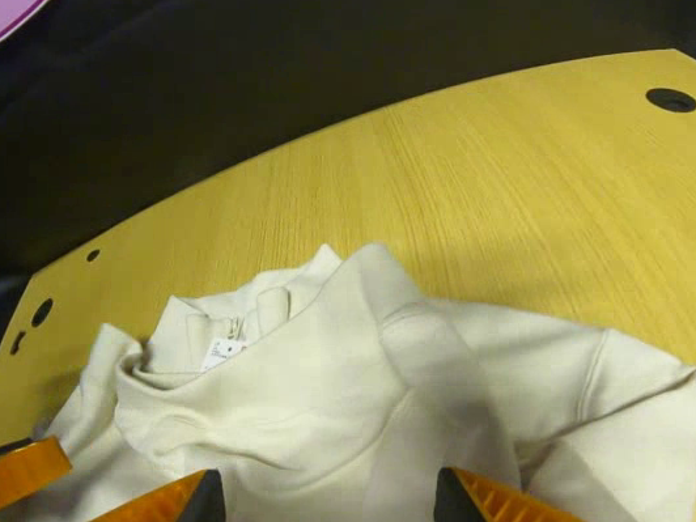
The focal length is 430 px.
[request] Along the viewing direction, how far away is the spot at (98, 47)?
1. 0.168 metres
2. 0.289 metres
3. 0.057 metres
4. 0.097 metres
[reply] 2
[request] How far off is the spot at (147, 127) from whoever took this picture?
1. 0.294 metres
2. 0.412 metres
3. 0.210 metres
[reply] 2
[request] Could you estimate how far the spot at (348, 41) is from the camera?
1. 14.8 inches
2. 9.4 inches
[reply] 1
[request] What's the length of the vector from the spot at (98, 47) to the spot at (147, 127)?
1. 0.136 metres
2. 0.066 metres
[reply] 1
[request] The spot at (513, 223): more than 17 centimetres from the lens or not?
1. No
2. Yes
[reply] 2
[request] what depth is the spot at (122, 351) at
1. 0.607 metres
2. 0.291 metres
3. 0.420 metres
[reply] 2
